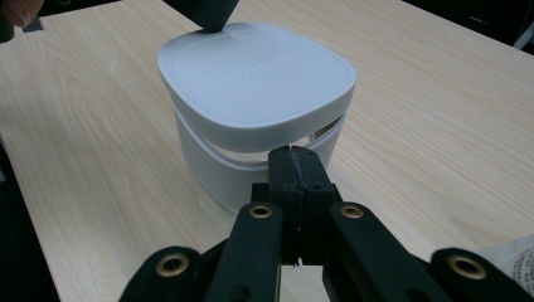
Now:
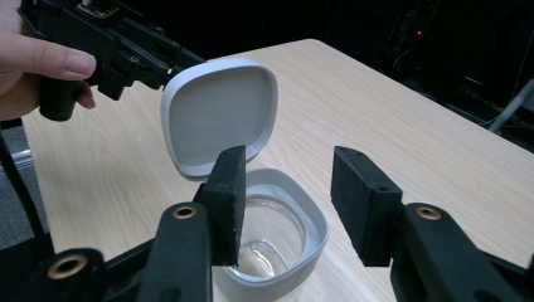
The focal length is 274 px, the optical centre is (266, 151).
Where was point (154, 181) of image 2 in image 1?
[132, 107]
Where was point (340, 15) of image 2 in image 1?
out of view
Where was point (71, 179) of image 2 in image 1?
[32, 109]
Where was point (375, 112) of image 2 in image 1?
[382, 31]
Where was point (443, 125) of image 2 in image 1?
[459, 42]
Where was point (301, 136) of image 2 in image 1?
hidden
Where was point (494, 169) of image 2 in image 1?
[519, 83]
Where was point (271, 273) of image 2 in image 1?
hidden
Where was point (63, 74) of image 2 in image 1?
out of view
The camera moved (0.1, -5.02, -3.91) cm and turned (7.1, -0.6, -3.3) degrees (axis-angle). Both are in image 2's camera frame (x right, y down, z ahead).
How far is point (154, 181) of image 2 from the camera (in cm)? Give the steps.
In image 1: (132, 107)
Lens distortion: small
Corrected for the turn = (132, 107) rotated by (-7.1, 0.6, 3.3) degrees = (139, 134)
Shift in y = 134 - 181 = -47 px
Pixels from centre = 134 - 151 = -17 px
Depth = (focal length * move down - pixels from centre * move ahead) / shift = (274 * (-5.02) - (-17) * (-3.91)) / (-47) = (-1375.48 - 66.47) / (-47) = -1441.95 / (-47) = 30.7 cm
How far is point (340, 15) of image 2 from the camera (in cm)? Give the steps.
In image 1: out of view, so can't triangulate
Depth by eye ≈ 145.2 cm
